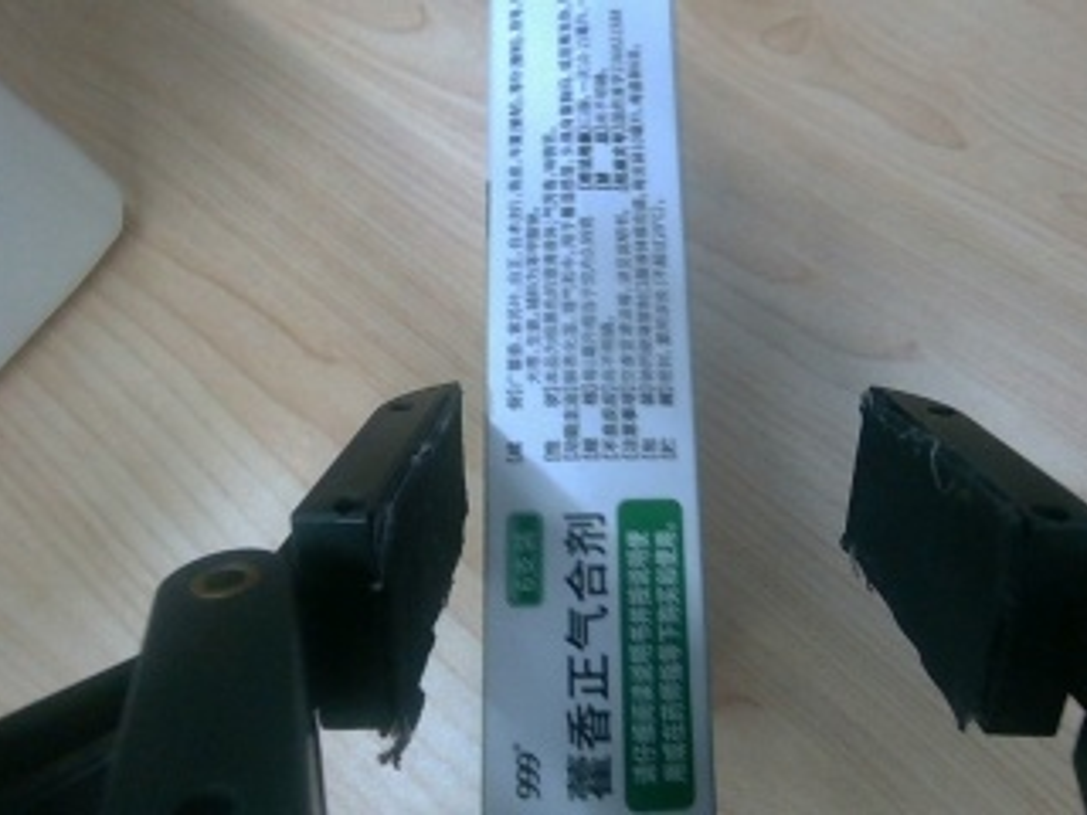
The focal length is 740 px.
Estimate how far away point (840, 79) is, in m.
0.202
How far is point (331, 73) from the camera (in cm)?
20.7
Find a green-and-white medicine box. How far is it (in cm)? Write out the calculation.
Position in the image: (589, 422)
Endpoints: (487, 407), (691, 407)
Span in the image = 691 - 487 = 204 px
Physical span ≈ 2.6 cm
Distance from the camera = focal length × physical span / span in the image = 740 × 2.6 / 204 = 9.4 cm
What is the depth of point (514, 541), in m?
0.090
